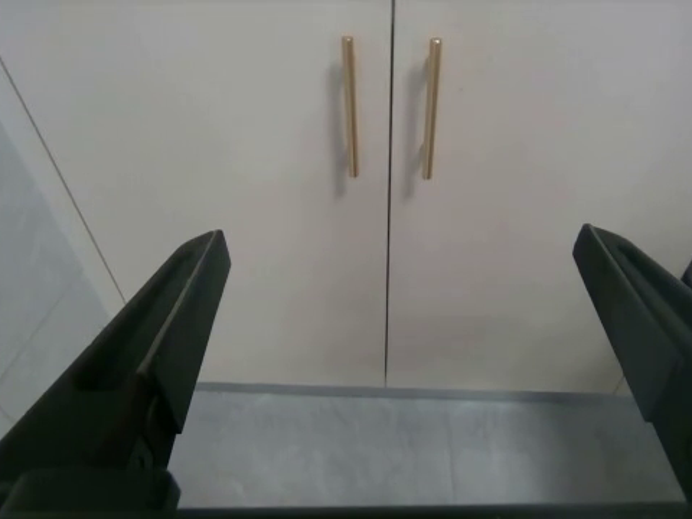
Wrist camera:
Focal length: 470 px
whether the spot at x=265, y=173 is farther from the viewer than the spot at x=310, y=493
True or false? false
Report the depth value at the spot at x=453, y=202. about 48.6 cm
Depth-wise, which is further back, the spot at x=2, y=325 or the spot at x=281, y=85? the spot at x=2, y=325
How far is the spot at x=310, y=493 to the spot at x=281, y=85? about 59.4 cm
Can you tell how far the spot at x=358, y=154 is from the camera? about 44.3 cm
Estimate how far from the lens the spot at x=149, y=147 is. about 46.7 cm
